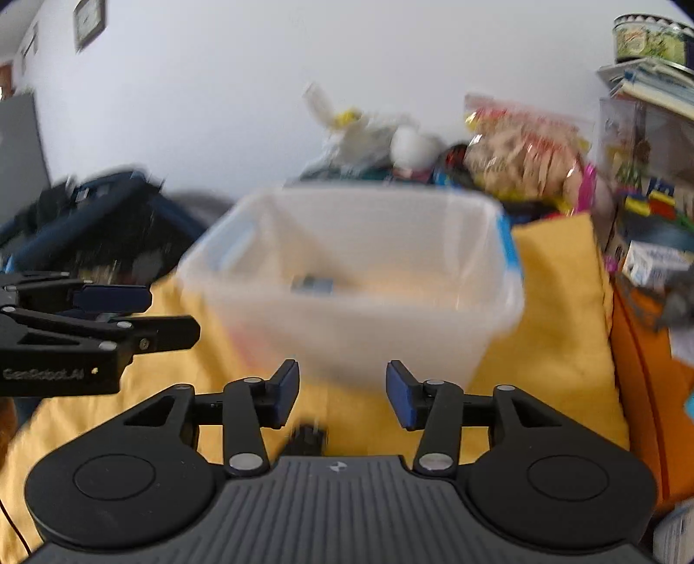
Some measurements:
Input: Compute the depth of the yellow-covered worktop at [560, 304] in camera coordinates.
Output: About 31.9 cm
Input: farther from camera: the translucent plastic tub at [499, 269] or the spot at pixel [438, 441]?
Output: The translucent plastic tub at [499, 269]
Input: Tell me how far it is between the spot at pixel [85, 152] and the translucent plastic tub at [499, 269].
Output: About 157.3 cm
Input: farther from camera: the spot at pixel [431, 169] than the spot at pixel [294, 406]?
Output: Yes
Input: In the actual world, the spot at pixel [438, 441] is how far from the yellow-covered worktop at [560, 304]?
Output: About 34.6 cm
